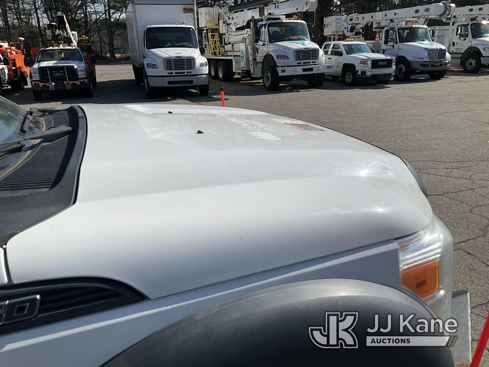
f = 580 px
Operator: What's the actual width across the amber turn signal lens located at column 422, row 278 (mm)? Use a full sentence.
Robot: The real width of the amber turn signal lens located at column 422, row 278 is roughly 130 mm.
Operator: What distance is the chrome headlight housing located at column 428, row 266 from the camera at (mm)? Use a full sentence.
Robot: The chrome headlight housing located at column 428, row 266 is at a depth of 2019 mm.
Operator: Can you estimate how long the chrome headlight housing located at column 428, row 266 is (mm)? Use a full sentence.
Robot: The longest visible dimension of the chrome headlight housing located at column 428, row 266 is 357 mm.
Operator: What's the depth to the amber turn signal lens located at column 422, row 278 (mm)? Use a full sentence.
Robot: Along the camera's viewing axis, the amber turn signal lens located at column 422, row 278 is 2012 mm out.
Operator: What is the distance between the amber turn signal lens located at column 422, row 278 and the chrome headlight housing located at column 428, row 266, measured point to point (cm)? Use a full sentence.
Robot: The distance of the amber turn signal lens located at column 422, row 278 from the chrome headlight housing located at column 428, row 266 is about 4.9 cm.
